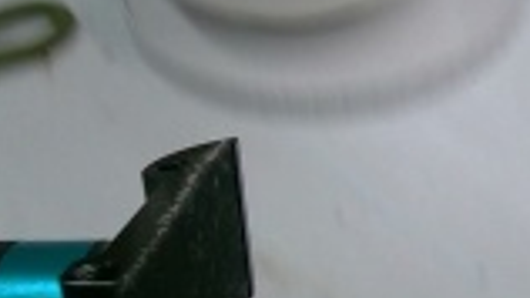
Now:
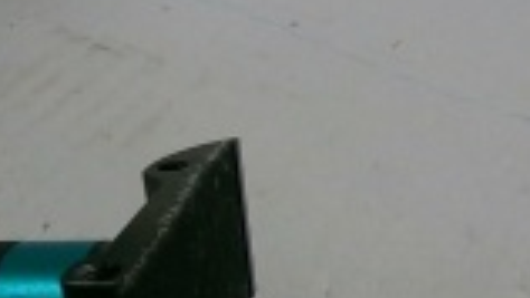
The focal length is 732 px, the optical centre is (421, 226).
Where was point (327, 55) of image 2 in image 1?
out of view
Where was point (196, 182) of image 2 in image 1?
on the gripper
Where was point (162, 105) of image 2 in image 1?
out of view
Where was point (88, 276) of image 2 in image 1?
on the gripper
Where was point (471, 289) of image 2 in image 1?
out of view
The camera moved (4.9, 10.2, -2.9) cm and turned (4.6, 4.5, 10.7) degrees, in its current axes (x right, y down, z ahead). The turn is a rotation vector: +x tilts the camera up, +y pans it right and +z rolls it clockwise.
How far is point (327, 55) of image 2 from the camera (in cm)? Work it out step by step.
In image 1: out of view, so can't triangulate
Depth by eye: about 24.0 cm
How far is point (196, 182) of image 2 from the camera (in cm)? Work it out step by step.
In image 1: it moves with the camera, so can't triangulate
Depth by eye: about 9.5 cm
